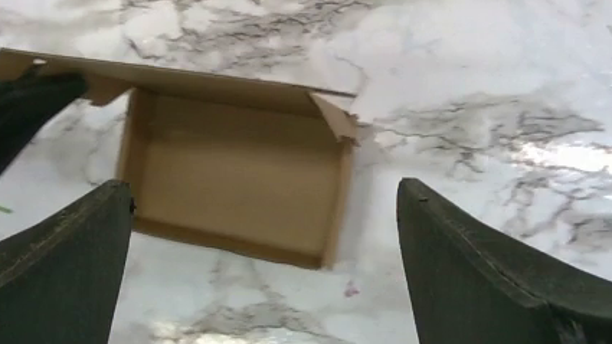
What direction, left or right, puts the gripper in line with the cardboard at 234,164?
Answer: left
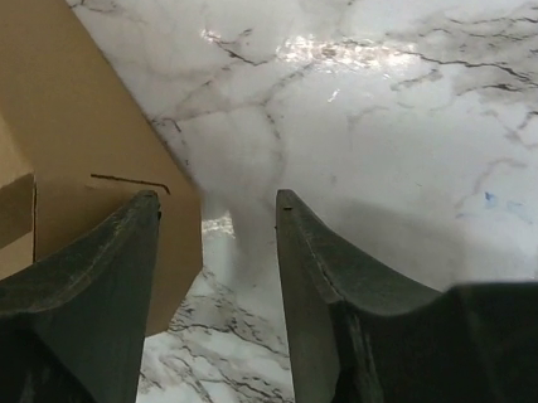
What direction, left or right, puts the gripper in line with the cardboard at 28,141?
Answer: left
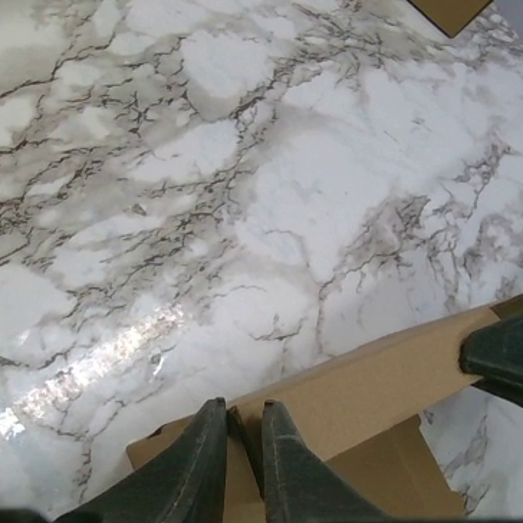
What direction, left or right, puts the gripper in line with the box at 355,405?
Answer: right
